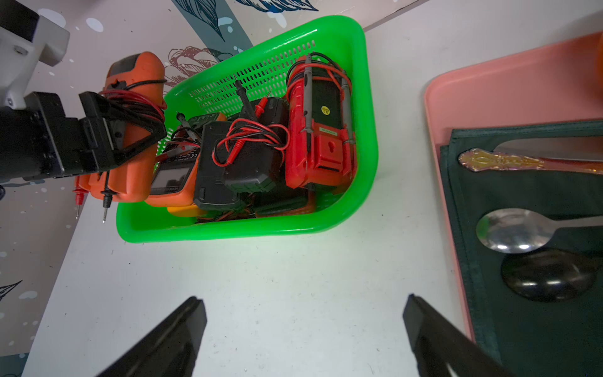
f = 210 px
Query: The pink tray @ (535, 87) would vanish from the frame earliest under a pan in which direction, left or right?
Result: left
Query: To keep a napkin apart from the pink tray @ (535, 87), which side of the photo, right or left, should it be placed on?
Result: left
